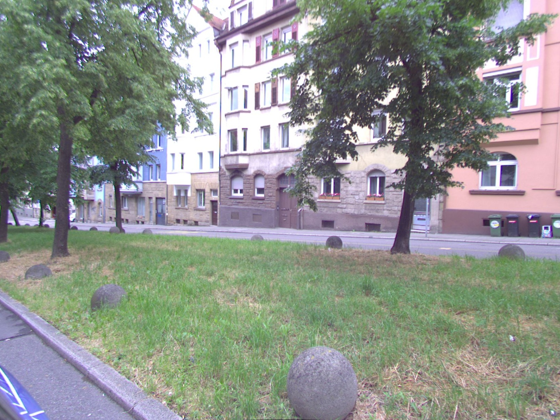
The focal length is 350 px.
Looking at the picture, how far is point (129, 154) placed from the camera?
1085cm

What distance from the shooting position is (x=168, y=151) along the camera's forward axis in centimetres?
3262

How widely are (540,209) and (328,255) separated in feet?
38.0

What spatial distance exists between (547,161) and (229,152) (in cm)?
2026

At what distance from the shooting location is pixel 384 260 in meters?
7.06

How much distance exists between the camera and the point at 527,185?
1454 cm

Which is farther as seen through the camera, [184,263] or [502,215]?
[502,215]

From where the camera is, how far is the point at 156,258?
8.47 metres

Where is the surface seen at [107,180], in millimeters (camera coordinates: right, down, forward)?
(-8702, -1450, 17722)

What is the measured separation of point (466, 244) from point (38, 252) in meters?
15.1

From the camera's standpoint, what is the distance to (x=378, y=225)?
19.2 meters

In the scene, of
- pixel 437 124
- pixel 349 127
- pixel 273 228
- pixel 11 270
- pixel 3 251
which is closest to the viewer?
pixel 437 124

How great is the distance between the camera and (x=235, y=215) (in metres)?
27.6

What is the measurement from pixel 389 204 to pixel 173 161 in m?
21.7

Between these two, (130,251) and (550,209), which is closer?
(130,251)

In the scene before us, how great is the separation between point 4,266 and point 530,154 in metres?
18.9

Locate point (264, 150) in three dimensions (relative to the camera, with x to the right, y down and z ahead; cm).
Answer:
(-112, -428, 2587)

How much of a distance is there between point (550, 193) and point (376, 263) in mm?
11643

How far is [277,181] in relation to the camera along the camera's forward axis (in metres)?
24.7

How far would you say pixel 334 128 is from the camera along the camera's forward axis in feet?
22.6

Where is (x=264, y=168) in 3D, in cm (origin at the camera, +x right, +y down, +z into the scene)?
(-110, -291, 2531)

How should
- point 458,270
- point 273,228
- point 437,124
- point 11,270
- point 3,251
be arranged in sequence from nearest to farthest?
point 458,270, point 437,124, point 11,270, point 3,251, point 273,228

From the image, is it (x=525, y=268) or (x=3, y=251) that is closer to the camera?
(x=525, y=268)
